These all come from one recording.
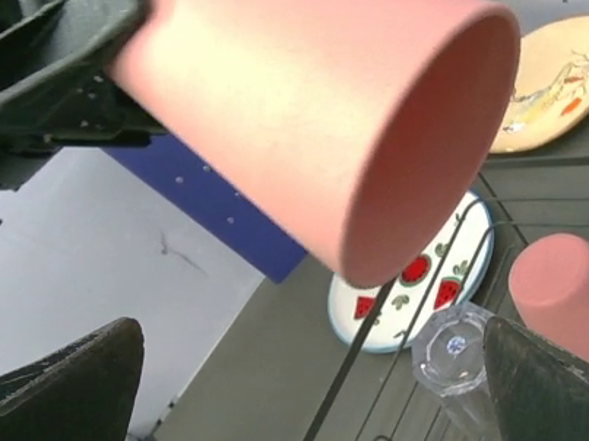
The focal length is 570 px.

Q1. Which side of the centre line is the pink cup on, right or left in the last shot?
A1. right

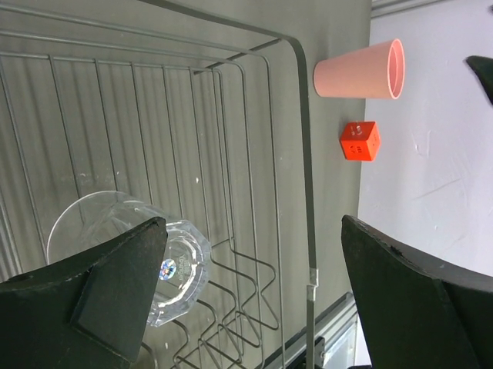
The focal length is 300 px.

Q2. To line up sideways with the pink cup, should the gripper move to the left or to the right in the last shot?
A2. right

